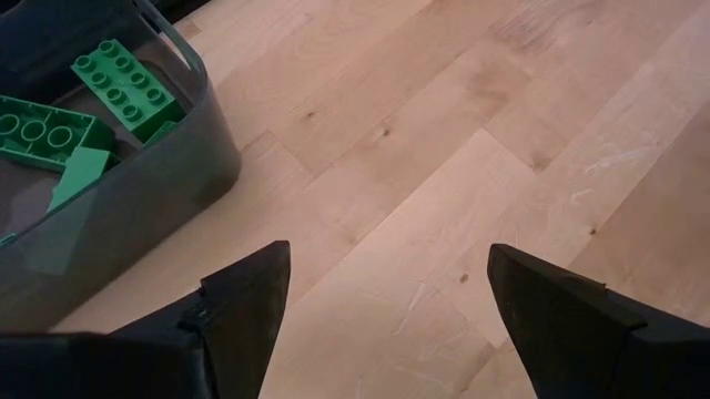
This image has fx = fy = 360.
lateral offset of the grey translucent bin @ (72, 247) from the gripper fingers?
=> From here, 13 cm to the left.
